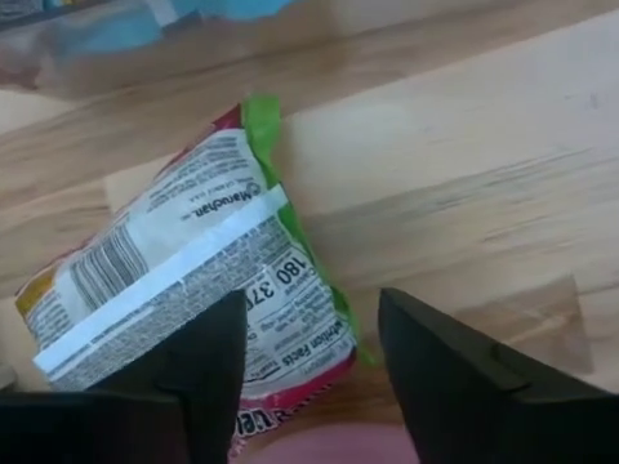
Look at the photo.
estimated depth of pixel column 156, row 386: 2.3 in.
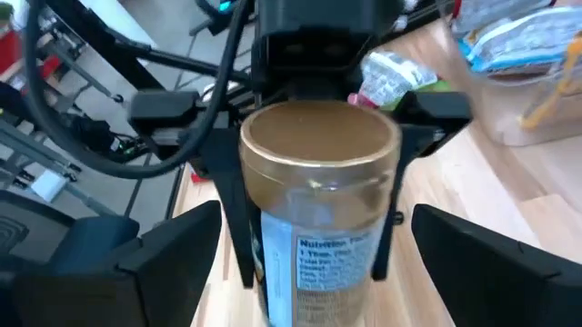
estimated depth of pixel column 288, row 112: 5.0 in.
